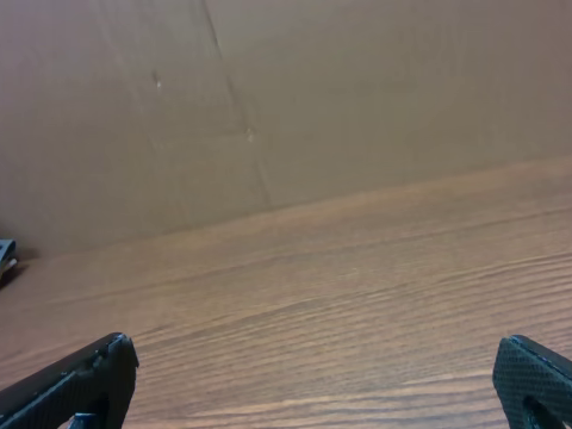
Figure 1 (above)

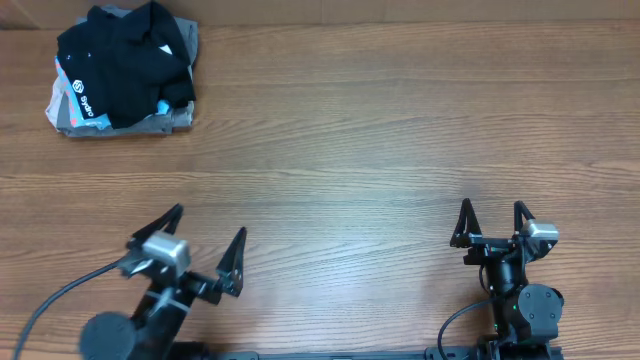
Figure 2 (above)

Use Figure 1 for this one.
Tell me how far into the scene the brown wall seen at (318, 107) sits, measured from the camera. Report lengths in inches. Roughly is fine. 22 inches
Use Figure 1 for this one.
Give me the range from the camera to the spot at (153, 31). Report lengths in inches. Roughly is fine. 21 inches
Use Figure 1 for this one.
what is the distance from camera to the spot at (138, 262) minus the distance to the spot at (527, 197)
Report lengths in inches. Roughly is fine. 5 inches
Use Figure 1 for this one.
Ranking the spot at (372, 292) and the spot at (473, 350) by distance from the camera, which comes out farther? The spot at (372, 292)
